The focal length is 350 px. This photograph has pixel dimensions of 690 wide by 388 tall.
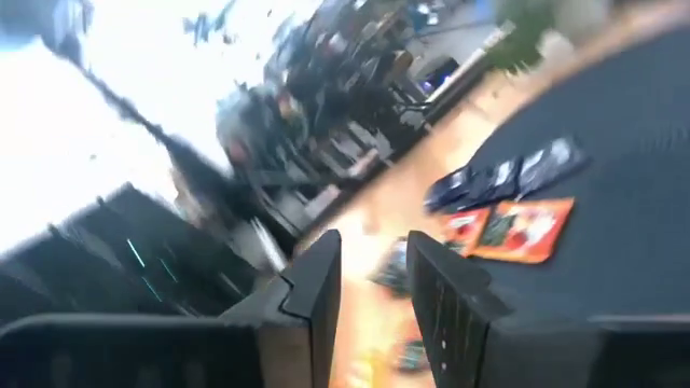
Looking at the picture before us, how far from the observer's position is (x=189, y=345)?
0.034 m

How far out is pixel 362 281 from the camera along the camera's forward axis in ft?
1.624

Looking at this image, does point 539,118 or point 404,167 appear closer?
point 539,118

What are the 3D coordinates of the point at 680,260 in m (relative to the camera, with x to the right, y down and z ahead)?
(0.206, 0.040, 0.211)

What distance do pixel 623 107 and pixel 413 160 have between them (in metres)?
0.352

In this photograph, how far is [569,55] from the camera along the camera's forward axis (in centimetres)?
47.3

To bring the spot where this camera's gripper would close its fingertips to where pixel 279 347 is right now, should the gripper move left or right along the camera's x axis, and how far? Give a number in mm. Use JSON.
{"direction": "left", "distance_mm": 19}

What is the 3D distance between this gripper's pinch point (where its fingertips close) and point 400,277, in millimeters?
338

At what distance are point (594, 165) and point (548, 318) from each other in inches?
12.55

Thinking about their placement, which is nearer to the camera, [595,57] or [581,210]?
[581,210]

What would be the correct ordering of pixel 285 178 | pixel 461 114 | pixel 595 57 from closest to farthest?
pixel 595 57
pixel 461 114
pixel 285 178

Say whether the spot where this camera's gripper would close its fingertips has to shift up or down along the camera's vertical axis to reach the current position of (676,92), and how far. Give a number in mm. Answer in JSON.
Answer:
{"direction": "up", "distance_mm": 106}

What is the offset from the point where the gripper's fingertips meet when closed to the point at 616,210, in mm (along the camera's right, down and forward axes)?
(199, -6, 157)

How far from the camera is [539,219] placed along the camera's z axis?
316mm

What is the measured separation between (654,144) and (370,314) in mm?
323

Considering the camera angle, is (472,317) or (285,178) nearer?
(472,317)

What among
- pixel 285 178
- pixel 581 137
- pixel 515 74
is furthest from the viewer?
pixel 285 178

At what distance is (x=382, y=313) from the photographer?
410mm

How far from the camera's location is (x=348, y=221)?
0.701 metres

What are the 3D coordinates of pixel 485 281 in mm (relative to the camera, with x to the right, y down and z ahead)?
(31, 19, 75)

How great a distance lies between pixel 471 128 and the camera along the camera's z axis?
0.557 metres

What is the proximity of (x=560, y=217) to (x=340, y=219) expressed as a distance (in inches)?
19.39

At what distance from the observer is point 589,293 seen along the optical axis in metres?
0.240

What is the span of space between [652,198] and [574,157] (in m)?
0.093

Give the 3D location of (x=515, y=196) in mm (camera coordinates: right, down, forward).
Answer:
(180, 2, 364)

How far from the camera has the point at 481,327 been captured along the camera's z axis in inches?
2.48

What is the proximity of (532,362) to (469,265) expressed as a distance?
0.114ft
